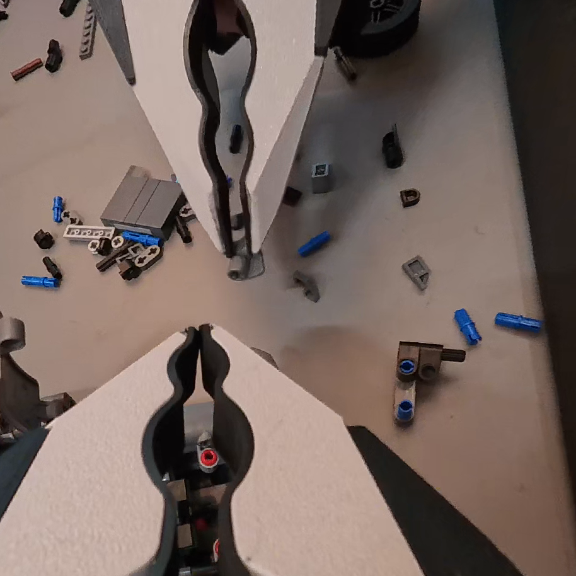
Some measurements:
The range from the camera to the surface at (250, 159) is 18.2 cm.
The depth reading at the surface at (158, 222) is 26.9 cm.
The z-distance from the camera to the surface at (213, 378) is 12.0 cm.
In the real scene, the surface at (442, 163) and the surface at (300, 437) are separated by 20.9 cm, point to point.
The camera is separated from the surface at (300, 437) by 9.1 cm.
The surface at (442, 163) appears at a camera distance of 27.2 cm.
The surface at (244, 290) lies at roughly 25.2 cm from the camera.
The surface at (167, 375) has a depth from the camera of 10.5 cm.
